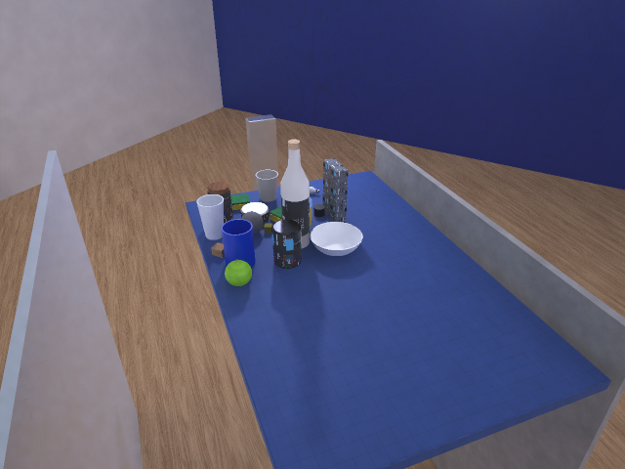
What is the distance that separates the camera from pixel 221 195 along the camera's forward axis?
1.390m

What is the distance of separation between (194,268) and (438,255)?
1.848 meters

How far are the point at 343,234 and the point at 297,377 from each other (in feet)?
1.684

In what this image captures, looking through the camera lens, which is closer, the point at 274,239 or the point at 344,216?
the point at 274,239

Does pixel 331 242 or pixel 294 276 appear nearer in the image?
pixel 294 276

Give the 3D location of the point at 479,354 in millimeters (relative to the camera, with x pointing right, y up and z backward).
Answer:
(351, -250, -1006)

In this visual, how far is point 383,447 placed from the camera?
0.826 metres

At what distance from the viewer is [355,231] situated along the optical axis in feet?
4.411

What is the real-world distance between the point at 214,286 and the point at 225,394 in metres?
1.039

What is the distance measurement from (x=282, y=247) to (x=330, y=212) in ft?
0.963

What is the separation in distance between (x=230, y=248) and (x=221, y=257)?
10.1 cm

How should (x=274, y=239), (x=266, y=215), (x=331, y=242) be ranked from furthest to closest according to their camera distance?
(x=266, y=215) > (x=331, y=242) > (x=274, y=239)

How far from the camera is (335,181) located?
1.377 metres

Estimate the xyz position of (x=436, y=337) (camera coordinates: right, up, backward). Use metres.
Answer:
(0.269, -0.224, -1.047)

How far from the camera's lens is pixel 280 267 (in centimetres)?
125.7

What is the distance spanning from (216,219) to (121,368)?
0.825m

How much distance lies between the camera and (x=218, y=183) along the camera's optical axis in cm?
141.9

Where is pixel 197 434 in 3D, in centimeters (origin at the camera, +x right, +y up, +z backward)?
(-45.4, -79.1, -190.3)

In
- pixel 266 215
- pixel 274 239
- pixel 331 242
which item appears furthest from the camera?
pixel 266 215

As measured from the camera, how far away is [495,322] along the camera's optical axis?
1.086 meters

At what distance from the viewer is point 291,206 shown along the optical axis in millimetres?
1264

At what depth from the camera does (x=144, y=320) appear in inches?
96.55

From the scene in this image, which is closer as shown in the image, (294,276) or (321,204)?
(294,276)
